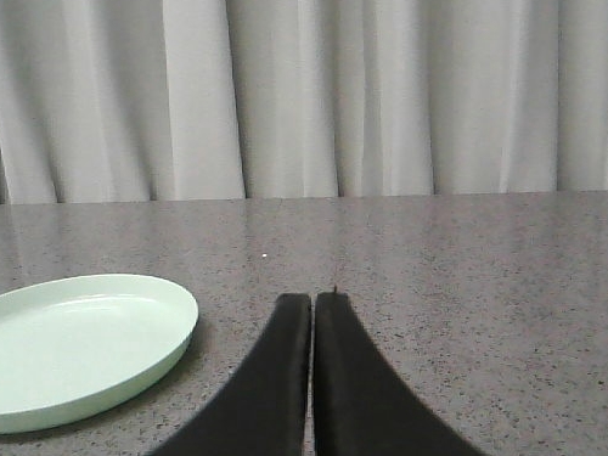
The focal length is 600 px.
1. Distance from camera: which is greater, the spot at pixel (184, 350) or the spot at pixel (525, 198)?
spot at pixel (525, 198)
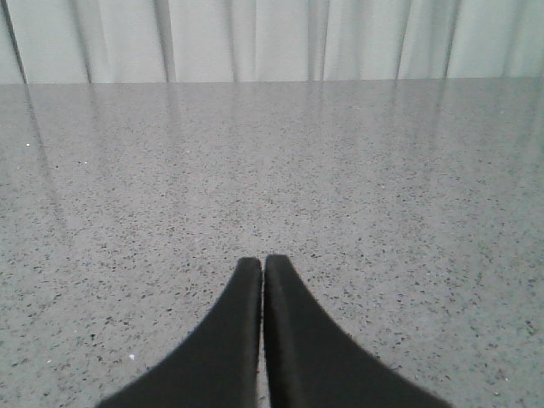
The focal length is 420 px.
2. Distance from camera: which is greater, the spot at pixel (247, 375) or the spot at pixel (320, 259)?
spot at pixel (320, 259)
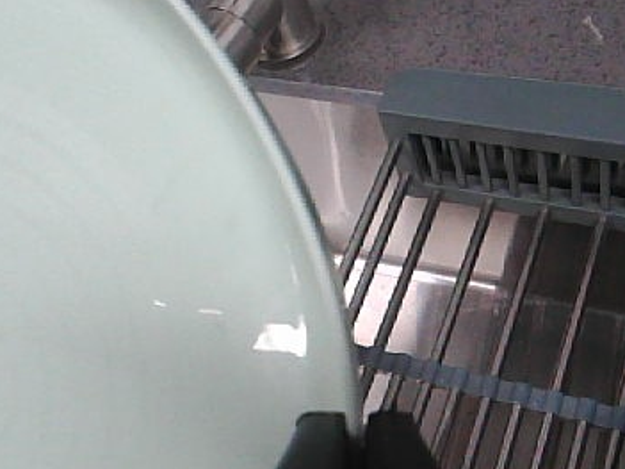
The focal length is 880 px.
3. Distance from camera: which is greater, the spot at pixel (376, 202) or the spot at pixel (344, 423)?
spot at pixel (376, 202)
